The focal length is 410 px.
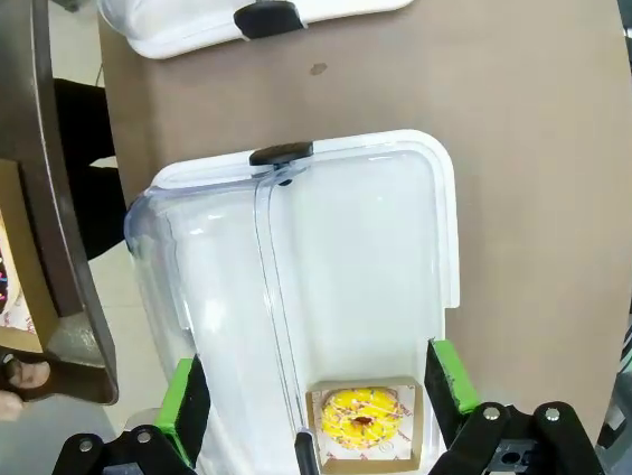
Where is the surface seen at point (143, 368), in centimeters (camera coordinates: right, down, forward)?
(-65.4, 49.9, 139.7)

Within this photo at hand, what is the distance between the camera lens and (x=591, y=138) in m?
0.36

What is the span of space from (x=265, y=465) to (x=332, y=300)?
0.28 m

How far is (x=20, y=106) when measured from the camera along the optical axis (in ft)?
0.71

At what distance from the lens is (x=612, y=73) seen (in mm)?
334

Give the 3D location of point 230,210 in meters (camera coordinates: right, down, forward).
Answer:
(-0.088, -0.028, 0.413)

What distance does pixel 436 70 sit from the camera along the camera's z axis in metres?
0.36

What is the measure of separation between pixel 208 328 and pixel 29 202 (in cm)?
26.5

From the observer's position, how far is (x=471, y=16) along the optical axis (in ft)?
1.12

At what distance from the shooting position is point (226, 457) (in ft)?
1.64

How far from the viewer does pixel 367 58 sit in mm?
364

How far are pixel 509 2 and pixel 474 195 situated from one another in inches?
8.14

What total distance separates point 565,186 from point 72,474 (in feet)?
1.50

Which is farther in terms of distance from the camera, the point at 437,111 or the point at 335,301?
the point at 335,301

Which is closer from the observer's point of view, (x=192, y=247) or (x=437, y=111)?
(x=437, y=111)

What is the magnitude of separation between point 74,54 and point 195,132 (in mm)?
1330

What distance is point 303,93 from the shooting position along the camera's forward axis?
379 mm

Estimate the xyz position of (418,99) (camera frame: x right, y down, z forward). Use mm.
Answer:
(100, -133, 369)

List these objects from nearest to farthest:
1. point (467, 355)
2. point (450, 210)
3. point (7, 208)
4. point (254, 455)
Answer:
point (7, 208) < point (450, 210) < point (467, 355) < point (254, 455)

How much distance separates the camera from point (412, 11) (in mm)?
346

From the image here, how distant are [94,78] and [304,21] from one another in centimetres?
131.4

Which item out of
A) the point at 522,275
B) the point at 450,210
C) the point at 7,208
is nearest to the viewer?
the point at 7,208
